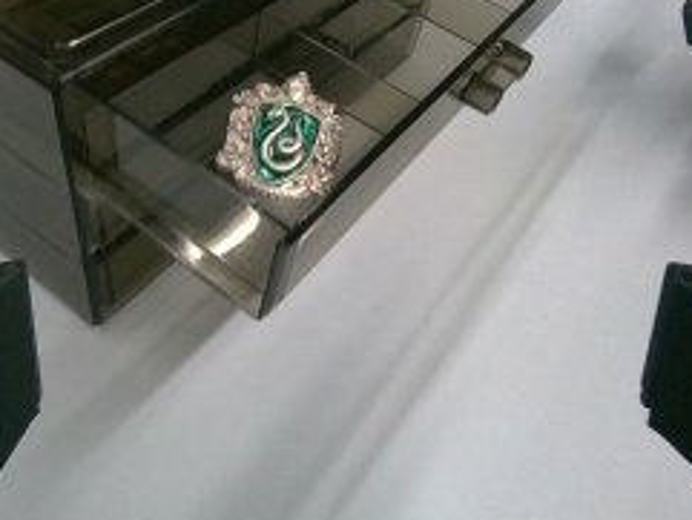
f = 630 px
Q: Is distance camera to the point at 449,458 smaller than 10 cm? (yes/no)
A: No
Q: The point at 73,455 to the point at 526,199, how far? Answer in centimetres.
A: ~22.6 cm
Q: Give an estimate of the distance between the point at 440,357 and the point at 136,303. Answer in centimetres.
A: ~11.6 cm
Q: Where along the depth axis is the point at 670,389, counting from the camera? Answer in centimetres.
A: ~8.9 cm
